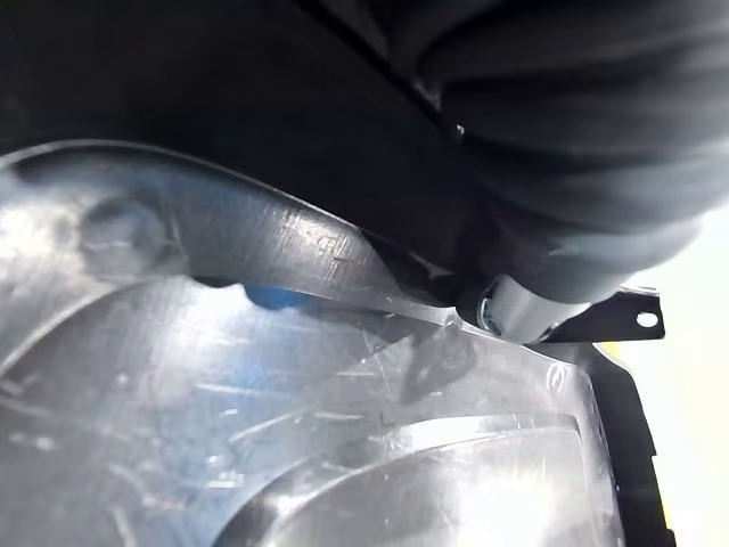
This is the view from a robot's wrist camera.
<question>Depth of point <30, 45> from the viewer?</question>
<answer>Roughly 6.6 centimeters</answer>
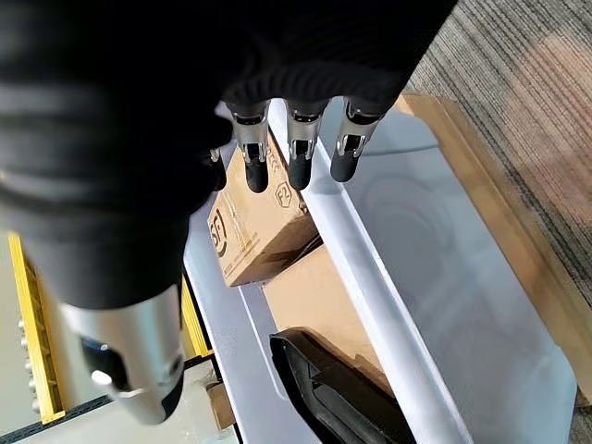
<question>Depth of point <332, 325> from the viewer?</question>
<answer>Roughly 35.4 centimeters</answer>
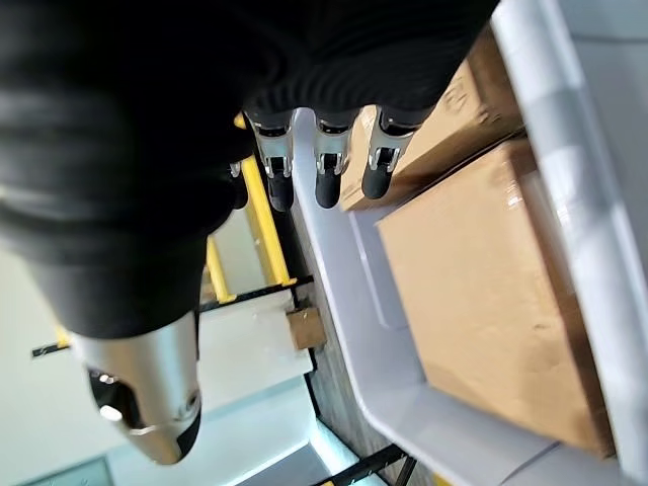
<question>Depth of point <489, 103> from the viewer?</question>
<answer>Roughly 26.2 centimeters</answer>
